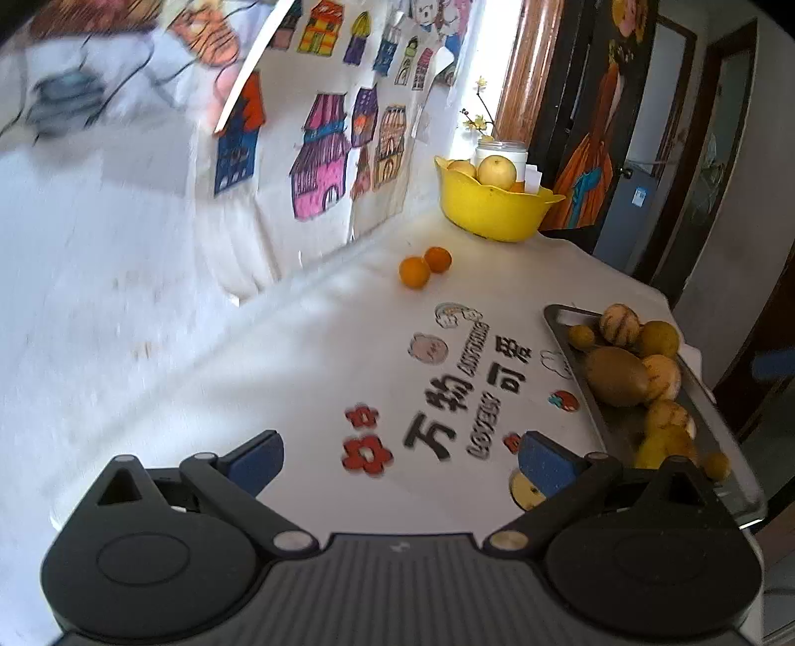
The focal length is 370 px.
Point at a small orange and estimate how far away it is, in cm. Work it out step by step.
Location: (415, 272)
Edge pixels: (414, 256), (414, 288)
Size in the image = 288 - 256 = 32 px
Real size ~ 3.4 cm
Depth = focal length * real size / size in the image = 370 * 3.4 / 32 = 39.3 cm
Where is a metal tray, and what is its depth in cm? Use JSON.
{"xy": [619, 427], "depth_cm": 27.0}
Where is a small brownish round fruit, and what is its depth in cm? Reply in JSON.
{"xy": [619, 324], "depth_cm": 35.7}
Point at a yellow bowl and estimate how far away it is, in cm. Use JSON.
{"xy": [490, 211], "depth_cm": 50.3}
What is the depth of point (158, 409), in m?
0.19
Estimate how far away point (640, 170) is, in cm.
152.6
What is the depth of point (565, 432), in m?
0.26
